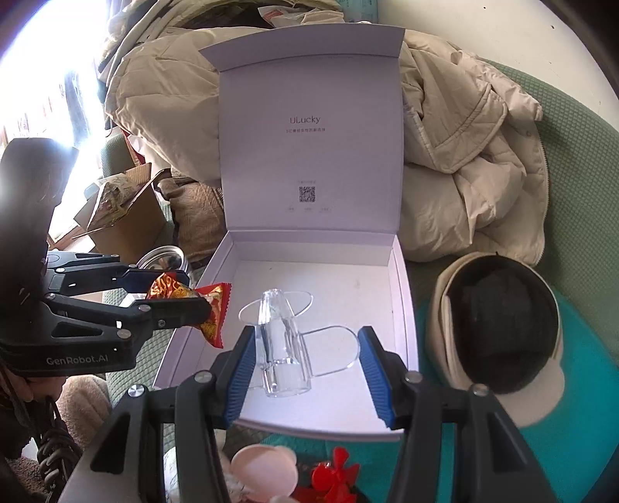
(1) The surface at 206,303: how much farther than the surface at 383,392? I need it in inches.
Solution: about 2.7 in
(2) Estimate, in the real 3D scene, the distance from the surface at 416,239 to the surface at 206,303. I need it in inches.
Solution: about 9.9 in
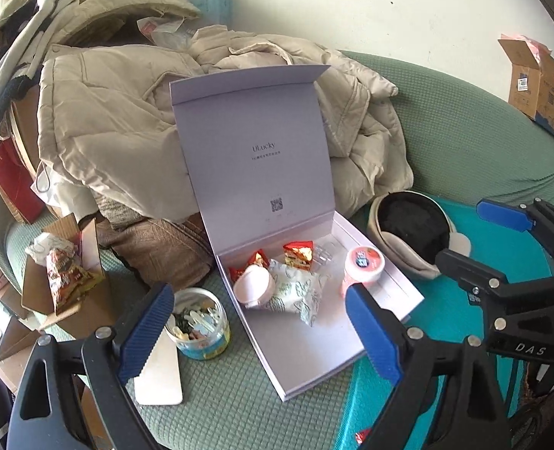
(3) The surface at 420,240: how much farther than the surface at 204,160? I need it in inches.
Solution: about 2.0 in
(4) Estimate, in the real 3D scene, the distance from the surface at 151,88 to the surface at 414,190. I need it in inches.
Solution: about 26.4 in
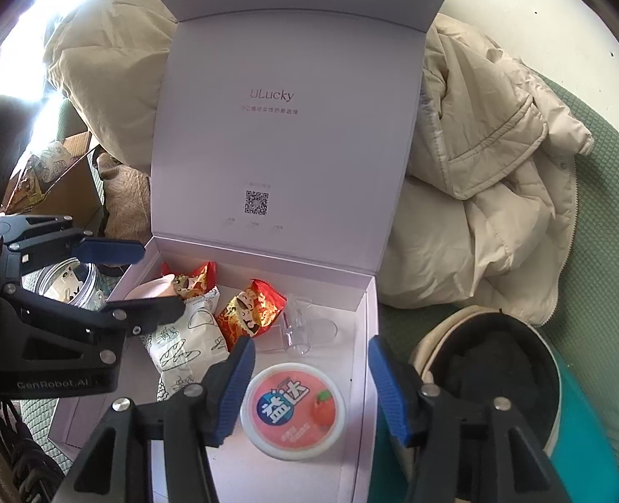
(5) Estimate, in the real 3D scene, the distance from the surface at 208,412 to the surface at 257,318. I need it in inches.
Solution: about 5.8 in
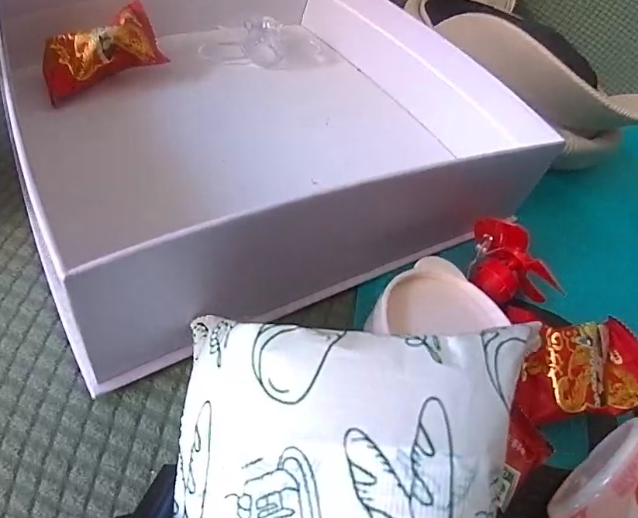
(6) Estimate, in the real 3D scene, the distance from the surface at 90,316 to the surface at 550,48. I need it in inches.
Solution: about 13.0 in
